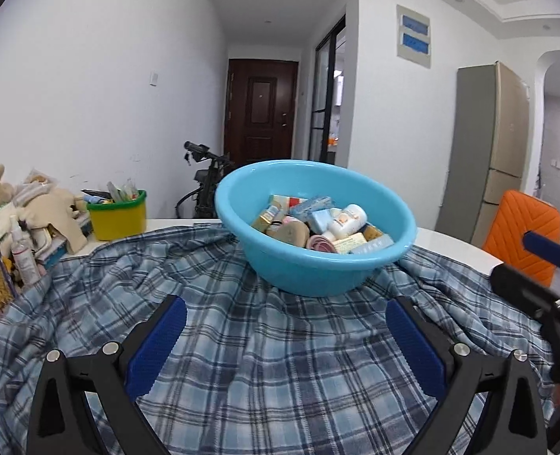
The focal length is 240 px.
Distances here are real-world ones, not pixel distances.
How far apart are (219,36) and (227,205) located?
330.2cm

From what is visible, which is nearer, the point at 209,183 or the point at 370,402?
the point at 370,402

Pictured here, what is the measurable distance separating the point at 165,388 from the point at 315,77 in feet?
11.265

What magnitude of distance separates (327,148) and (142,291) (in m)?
2.603

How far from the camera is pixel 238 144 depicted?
4008 millimetres

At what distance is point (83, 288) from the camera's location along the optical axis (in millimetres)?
282

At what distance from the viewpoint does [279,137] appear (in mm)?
4014

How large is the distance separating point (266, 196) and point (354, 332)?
29.4cm

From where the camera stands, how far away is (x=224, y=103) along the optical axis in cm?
358.7

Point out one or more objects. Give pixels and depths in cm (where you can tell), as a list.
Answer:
- white bottle (347, 219): 35.1 cm
- blue plaid cloth (267, 375): 21.5 cm
- spray bottle (23, 253)
- light blue plastic basin (310, 272)
- orange chair (520, 231)
- bicycle (208, 182): 113.7 cm

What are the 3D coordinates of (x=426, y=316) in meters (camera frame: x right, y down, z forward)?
(0.211, 0.128, 0.285)

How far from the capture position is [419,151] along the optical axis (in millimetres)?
1576

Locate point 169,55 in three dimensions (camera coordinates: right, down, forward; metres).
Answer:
(-0.730, -1.121, 1.157)

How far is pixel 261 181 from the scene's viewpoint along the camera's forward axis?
44.6 cm

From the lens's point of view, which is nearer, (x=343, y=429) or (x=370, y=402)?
(x=343, y=429)

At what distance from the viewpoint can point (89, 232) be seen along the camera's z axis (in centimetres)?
45.0

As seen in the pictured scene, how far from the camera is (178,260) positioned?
0.398 meters

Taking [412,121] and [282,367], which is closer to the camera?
[282,367]
